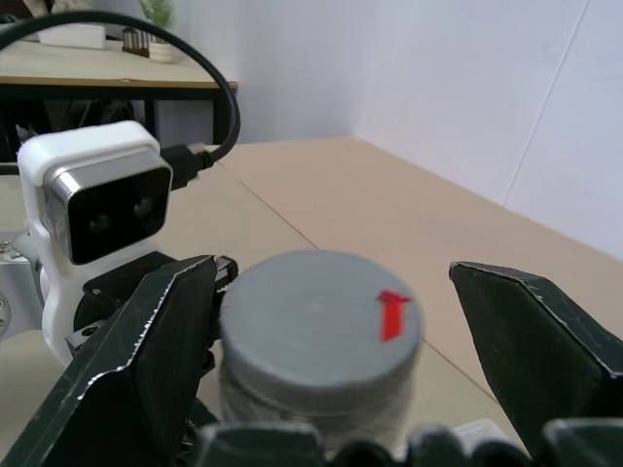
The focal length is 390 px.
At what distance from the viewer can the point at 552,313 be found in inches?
2.60

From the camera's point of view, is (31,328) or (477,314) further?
(31,328)

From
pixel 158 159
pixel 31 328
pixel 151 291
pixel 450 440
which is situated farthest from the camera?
pixel 31 328

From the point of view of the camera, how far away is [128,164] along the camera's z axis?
0.143 m

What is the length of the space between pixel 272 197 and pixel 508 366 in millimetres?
506

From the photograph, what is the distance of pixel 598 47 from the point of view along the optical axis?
536mm

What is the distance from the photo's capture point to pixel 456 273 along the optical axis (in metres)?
0.099

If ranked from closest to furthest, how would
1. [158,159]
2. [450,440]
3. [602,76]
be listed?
[450,440], [158,159], [602,76]

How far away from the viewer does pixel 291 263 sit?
9.1 centimetres

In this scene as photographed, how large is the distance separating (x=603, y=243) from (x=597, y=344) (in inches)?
25.57

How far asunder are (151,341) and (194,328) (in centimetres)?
2.1

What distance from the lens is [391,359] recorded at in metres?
0.076

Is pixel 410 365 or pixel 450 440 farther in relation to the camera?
pixel 410 365

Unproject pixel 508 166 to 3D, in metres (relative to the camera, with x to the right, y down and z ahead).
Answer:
(0.350, -0.114, 0.662)

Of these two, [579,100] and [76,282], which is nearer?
[76,282]

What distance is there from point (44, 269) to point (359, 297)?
0.147 meters

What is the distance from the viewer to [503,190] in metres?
0.674

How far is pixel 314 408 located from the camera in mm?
75

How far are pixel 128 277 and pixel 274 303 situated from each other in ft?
0.381

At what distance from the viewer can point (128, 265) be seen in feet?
0.588

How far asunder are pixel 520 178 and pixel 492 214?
0.079 meters

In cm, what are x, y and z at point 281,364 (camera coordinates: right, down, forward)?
(-0.5, 2.5, 7.3)

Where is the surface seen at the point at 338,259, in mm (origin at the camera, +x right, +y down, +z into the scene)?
(7, 6, 91)
